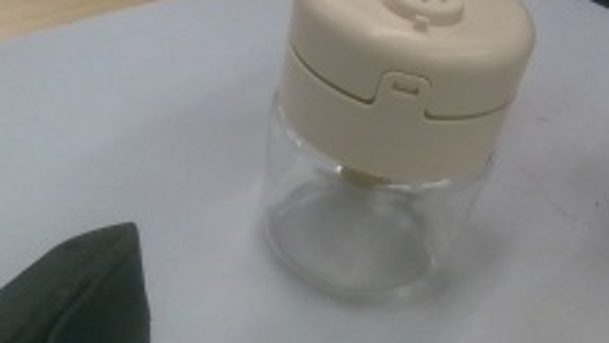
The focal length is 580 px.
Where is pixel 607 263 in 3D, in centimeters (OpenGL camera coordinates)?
(14.6, -4.4, -26.9)

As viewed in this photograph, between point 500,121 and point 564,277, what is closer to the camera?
point 500,121

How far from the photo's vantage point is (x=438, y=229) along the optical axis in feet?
0.685

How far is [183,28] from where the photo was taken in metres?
0.380

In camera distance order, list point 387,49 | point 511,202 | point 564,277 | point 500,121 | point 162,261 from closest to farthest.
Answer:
point 387,49, point 500,121, point 162,261, point 564,277, point 511,202

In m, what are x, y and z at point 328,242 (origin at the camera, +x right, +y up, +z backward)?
(0.009, -0.027, -0.215)

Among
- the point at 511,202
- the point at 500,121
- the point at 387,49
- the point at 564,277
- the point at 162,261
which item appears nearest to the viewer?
the point at 387,49

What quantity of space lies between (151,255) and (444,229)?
117 mm

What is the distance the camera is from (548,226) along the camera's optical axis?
0.934 feet

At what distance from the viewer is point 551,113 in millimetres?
367

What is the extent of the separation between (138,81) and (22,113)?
0.202ft

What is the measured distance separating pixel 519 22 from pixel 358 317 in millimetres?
123

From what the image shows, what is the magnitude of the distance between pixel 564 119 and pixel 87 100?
0.282 metres

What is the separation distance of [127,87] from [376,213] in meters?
0.184

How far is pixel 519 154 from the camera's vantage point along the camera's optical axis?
0.328 meters

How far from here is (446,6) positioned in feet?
0.551

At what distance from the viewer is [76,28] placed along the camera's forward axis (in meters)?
0.360

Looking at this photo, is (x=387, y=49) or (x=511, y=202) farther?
(x=511, y=202)

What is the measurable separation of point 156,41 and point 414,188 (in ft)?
0.755

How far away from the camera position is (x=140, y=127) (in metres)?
0.299

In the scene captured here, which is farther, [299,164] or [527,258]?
[527,258]

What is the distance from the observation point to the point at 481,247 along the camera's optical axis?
266 millimetres

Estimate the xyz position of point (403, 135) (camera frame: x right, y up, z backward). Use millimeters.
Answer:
(30, 11, -173)
